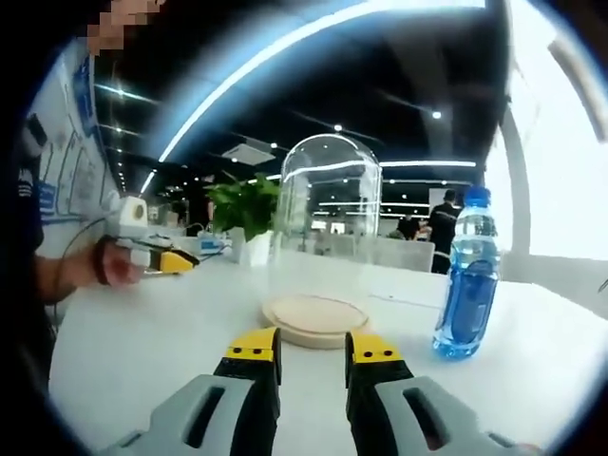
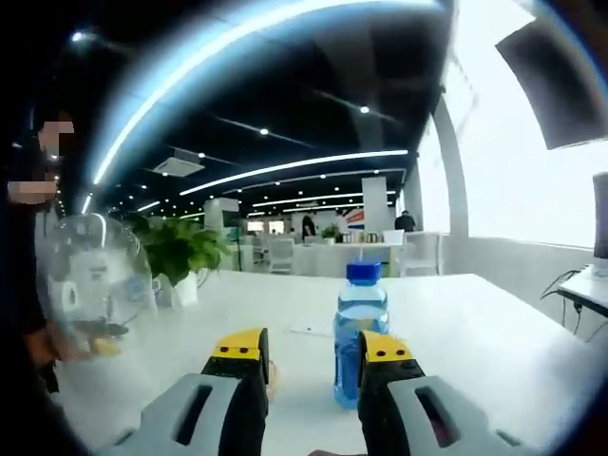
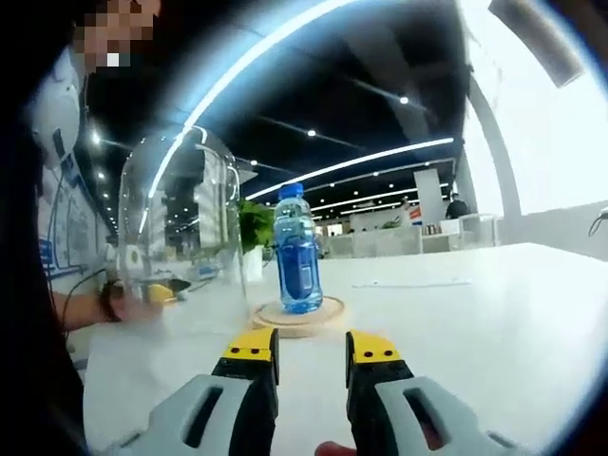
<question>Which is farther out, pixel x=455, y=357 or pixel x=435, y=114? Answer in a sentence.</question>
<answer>That would be pixel x=435, y=114.</answer>
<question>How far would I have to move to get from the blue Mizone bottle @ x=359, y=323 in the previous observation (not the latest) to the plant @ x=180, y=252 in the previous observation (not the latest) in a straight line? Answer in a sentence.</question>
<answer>They're about 21.9 in apart.</answer>
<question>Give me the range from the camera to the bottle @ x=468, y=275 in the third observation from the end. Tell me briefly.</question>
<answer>Somewhere near 6.5 in.</answer>
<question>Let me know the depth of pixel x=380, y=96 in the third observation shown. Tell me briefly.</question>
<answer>Roughly 90.1 in.</answer>
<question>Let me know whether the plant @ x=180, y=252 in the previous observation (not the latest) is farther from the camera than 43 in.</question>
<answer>No</answer>
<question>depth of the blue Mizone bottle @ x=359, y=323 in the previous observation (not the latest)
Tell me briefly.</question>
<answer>Looks like 7.7 in.</answer>
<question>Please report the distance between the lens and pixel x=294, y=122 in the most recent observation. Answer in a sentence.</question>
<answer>I'd say 111.6 in.</answer>
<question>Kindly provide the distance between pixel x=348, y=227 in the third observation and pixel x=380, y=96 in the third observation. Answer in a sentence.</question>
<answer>I'd say 133.7 in.</answer>
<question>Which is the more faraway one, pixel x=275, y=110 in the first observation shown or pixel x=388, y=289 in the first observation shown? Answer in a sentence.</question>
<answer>Pixel x=275, y=110 in the first observation shown is further.</answer>
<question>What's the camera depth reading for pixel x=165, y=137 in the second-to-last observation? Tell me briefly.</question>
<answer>Approximately 96.6 in.</answer>
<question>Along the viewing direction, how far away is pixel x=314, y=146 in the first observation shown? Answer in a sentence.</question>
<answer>Pixel x=314, y=146 in the first observation shown sits about 9.8 in away.</answer>
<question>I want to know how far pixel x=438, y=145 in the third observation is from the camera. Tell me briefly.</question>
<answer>Approximately 136.1 in.</answer>
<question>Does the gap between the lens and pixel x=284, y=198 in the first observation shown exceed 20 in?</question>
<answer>No</answer>
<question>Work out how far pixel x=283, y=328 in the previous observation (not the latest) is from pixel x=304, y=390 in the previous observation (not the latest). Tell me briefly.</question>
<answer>Around 9.8 in.</answer>
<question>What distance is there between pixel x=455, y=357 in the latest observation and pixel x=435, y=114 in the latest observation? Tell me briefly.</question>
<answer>roughly 149.1 in</answer>
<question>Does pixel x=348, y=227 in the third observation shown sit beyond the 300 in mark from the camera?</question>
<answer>No</answer>
